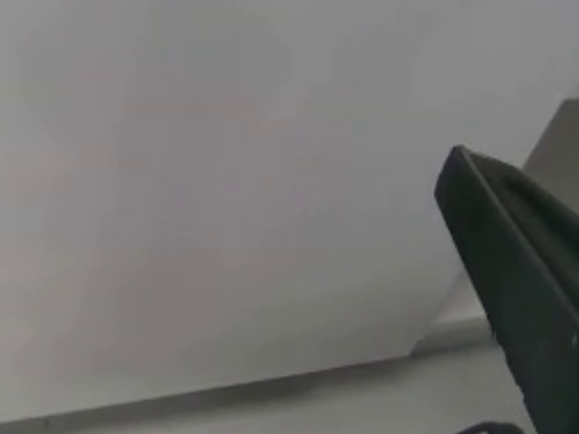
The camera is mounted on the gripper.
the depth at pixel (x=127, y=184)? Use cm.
about 39.6 cm
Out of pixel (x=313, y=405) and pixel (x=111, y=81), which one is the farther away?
pixel (x=313, y=405)
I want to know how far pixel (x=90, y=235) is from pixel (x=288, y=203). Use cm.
about 11.9 cm
